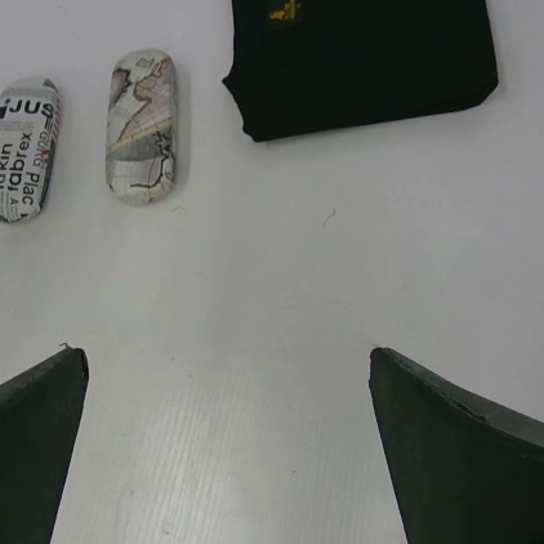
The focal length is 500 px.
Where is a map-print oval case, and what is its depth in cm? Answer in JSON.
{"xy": [143, 85], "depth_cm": 45.5}
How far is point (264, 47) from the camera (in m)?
0.458
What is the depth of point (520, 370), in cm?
34.0
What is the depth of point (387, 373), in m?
0.134
